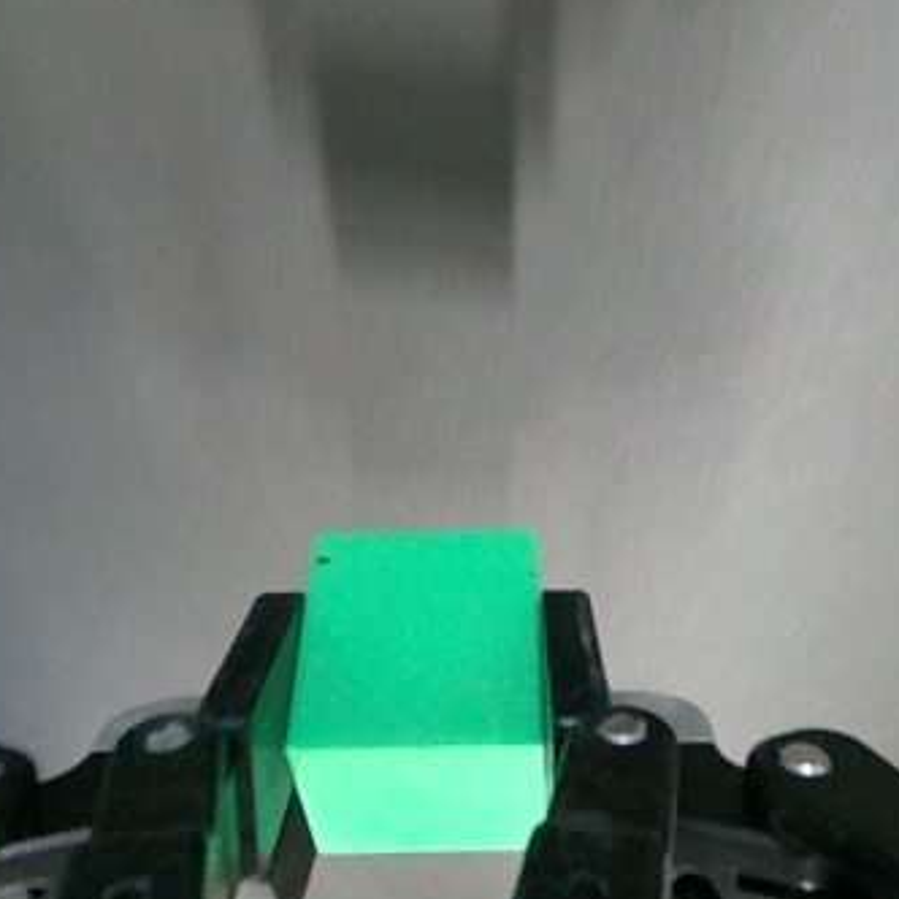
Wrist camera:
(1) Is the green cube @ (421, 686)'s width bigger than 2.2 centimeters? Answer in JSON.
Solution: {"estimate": true}
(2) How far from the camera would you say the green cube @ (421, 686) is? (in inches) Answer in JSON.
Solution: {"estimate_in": 5.5}
